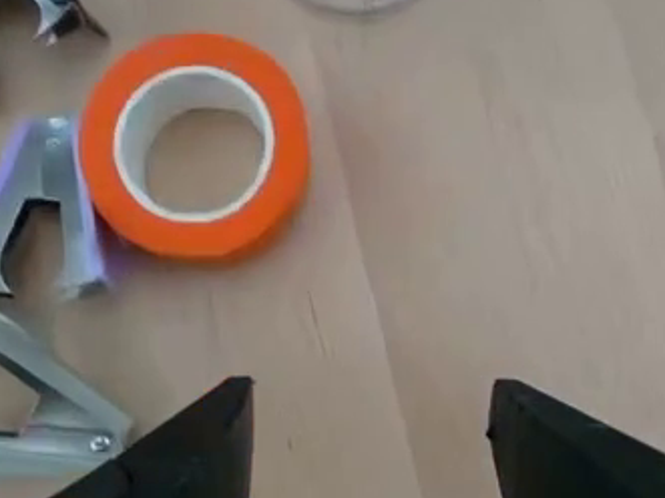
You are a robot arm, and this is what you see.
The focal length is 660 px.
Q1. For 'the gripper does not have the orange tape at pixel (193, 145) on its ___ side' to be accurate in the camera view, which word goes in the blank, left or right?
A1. right

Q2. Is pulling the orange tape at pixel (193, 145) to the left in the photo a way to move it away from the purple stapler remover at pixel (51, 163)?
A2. no

